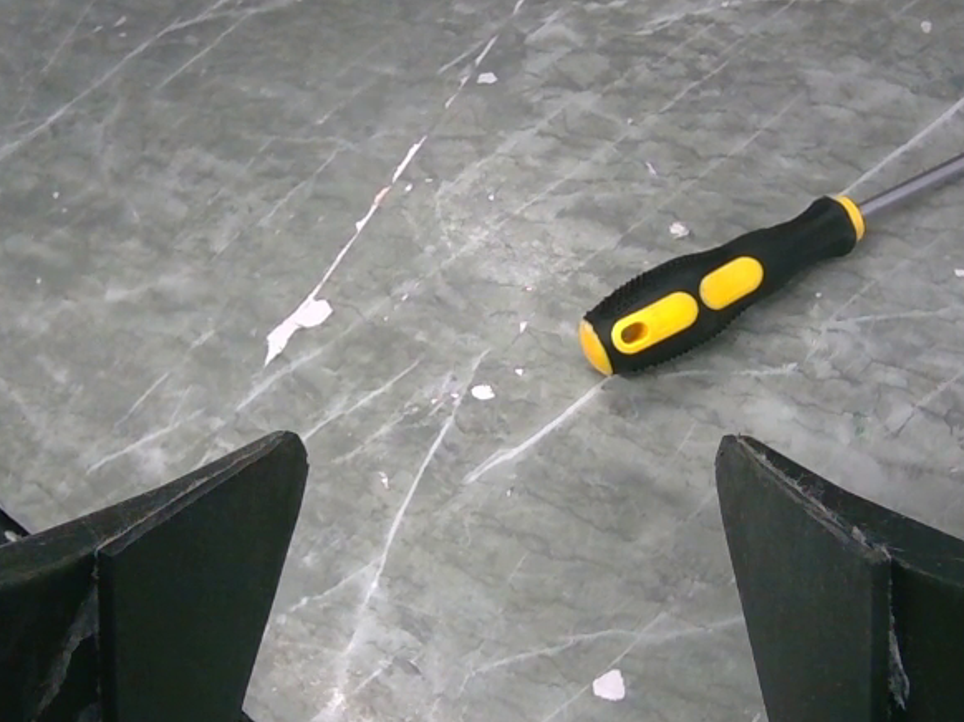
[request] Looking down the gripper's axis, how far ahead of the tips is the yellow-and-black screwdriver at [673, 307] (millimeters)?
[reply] 79 mm
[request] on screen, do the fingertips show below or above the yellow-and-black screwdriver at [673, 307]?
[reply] Below
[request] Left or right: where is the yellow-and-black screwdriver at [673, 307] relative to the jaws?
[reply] Right
